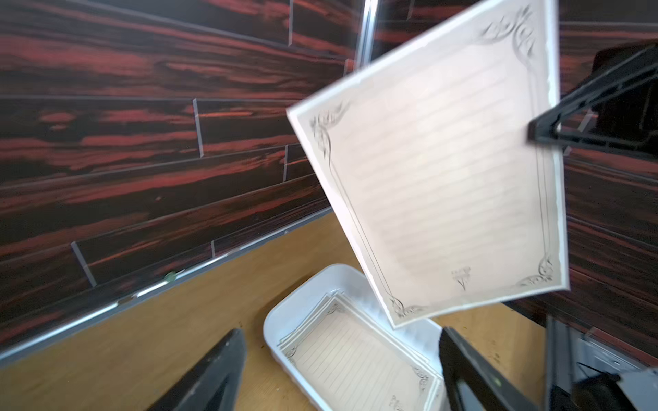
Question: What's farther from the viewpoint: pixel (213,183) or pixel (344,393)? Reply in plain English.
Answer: Comparing pixel (213,183) with pixel (344,393), the object at greater depth is pixel (213,183).

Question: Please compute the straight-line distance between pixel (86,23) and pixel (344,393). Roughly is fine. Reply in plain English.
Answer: As the crow flies, pixel (86,23) to pixel (344,393) is 63 centimeters.

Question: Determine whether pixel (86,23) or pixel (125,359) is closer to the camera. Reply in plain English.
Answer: Looking at pixel (86,23) and pixel (125,359), the camera sits closer to pixel (86,23).

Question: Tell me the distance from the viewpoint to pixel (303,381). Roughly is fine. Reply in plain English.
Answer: In this image, the depth of pixel (303,381) is roughly 36 centimeters.

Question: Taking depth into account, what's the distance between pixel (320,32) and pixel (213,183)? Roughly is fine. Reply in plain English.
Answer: Taking depth into account, pixel (320,32) and pixel (213,183) are 44 centimeters apart.

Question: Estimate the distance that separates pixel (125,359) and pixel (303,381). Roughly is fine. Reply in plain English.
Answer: The distance separating pixel (125,359) and pixel (303,381) is roughly 31 centimeters.

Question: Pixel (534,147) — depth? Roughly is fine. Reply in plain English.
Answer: The distance from the camera to pixel (534,147) is 19 centimeters.

